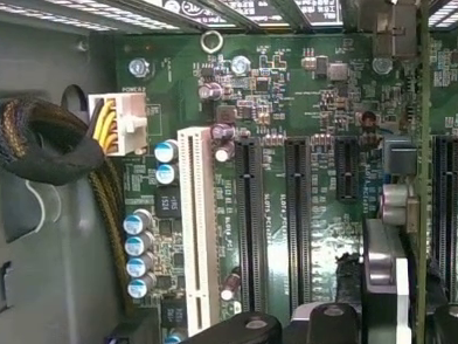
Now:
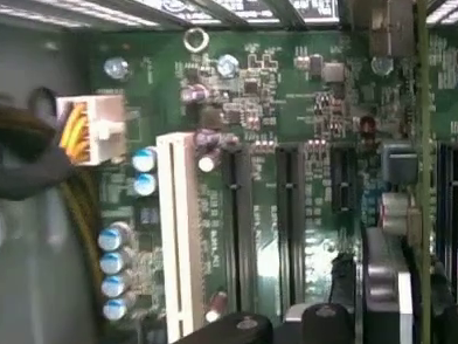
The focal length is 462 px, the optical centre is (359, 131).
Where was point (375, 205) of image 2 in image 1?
[376, 194]
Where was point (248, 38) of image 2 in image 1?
[259, 40]
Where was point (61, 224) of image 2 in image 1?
[90, 209]
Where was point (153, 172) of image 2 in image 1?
[173, 163]
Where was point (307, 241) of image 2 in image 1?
[314, 226]
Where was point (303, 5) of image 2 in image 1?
[309, 10]
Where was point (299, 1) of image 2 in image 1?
[306, 6]
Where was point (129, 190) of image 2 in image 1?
[150, 179]
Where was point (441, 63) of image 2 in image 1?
[436, 63]
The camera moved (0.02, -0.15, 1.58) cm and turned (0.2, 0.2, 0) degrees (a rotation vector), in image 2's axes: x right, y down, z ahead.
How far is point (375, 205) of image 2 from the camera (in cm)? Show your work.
Match in image 1: (376, 194)
Lens distortion: small
Corrected for the turn = (376, 194) rotated by (-0.2, -0.2, 0) degrees = (374, 196)
Disparity in y = 196 − 205 = -9 px, too small to triangulate
Estimated depth ≈ 17.9 cm
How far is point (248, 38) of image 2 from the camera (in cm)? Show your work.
Match in image 1: (259, 40)
Lens distortion: small
Corrected for the turn = (259, 40) rotated by (-0.2, -0.2, 0) degrees = (257, 42)
Disparity in x = 257 − 248 = 9 px, too small to triangulate
Estimated depth ≈ 17.2 cm
